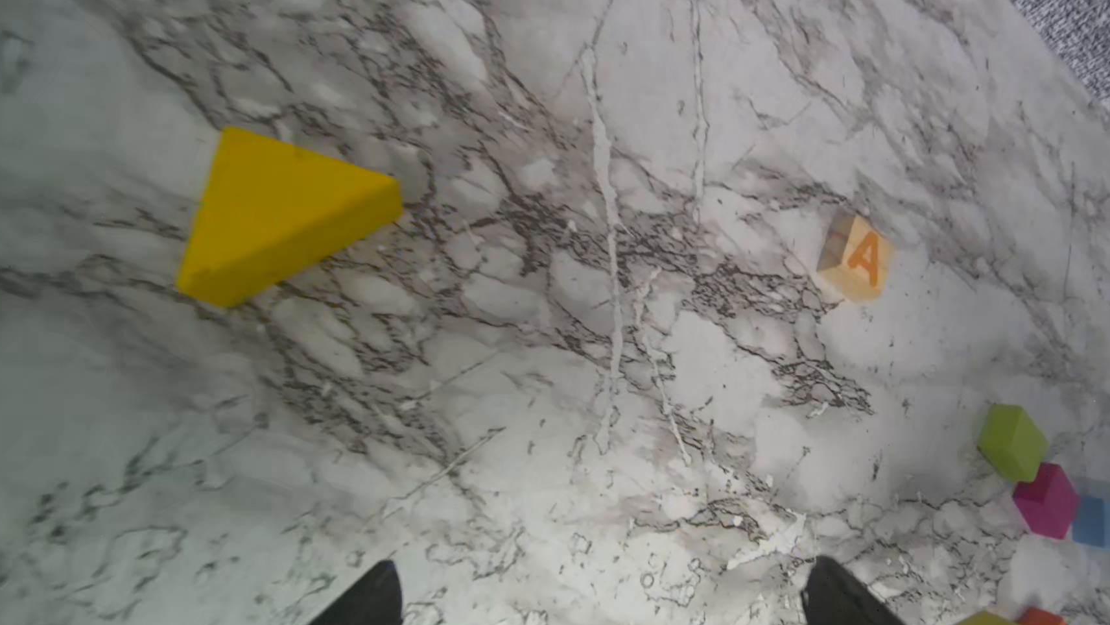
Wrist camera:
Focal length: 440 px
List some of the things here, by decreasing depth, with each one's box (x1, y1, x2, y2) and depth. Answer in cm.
1. magenta cube: [1013, 462, 1080, 539]; 26.0 cm
2. green cube: [978, 404, 1048, 482]; 25.1 cm
3. wooden letter cube: [818, 213, 893, 301]; 21.4 cm
4. yellow block: [177, 127, 402, 306]; 11.2 cm

